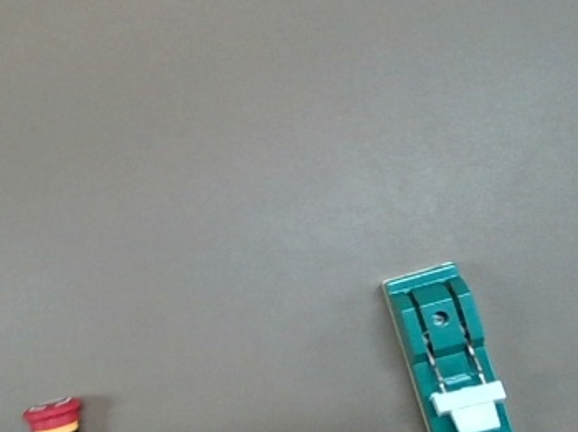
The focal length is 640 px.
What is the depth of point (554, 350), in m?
0.393
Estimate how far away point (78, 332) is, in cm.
44.9
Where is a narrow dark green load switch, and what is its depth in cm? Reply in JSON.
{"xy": [459, 394], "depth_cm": 36.6}
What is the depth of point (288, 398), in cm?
42.0
